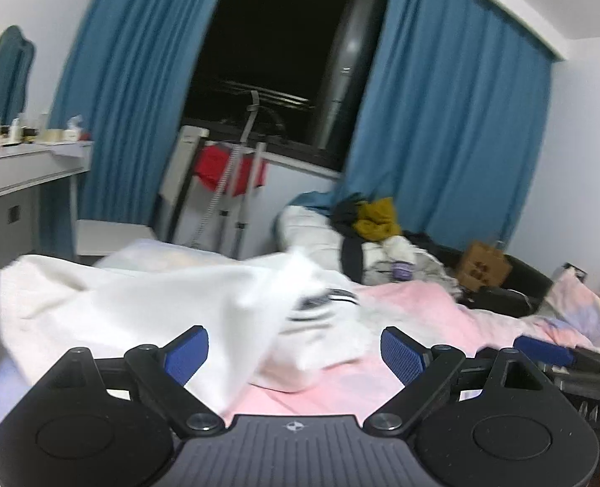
**distance camera the point at (319,177)
Use a full sentence.**
The z-distance from the camera to the point at (319,177) is 1.86 m.

**what is distance of the point at (85,124) to the camera
Use a full sentence.**
The z-distance from the camera to the point at (85,124) is 1.55 m.

**I'd like the distance from the camera to the point at (378,52). Use a full sentence.**
The depth of the point at (378,52) is 1.52 m.

**How far would I have to move to get from the point at (319,177) to the point at (266,84) in a straight line? Use a full sentence.**
Between the point at (319,177) and the point at (266,84), the distance is 0.70 m.

**Is the point at (266,84) at less than 1 m from the camera?**
No

**Depth of the point at (469,174) from the viewer? Use a full sentence.**
The point at (469,174) sits 1.78 m from the camera.

